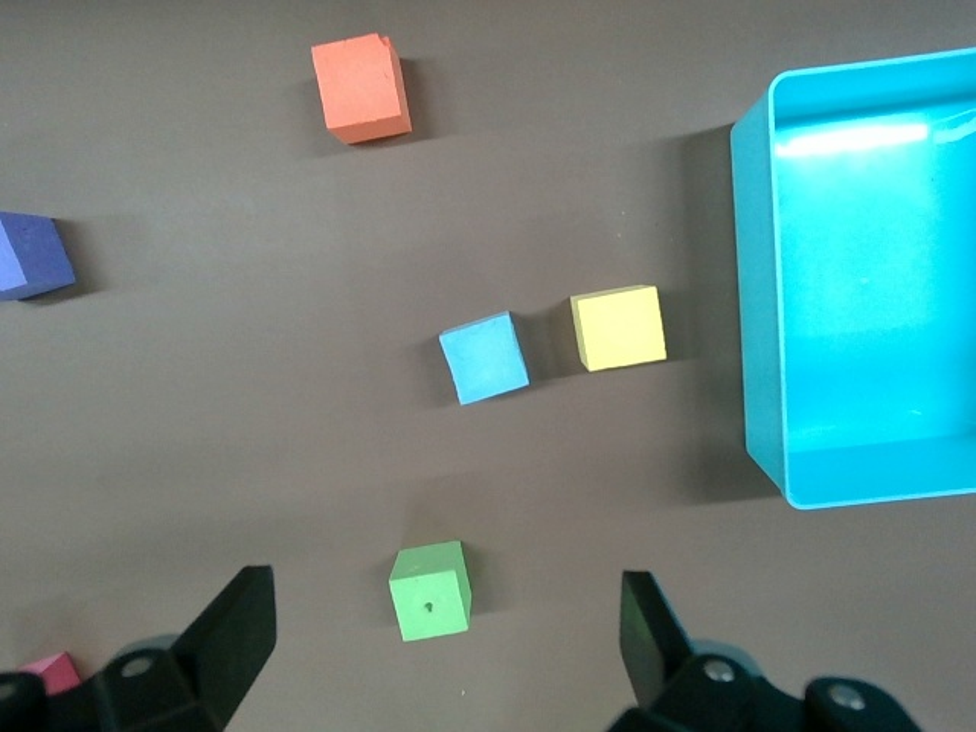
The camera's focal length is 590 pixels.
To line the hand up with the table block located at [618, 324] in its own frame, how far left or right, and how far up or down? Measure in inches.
4.6 inches to the right; 2.3 inches up.
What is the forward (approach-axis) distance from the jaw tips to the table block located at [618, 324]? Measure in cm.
32.0 centimeters.
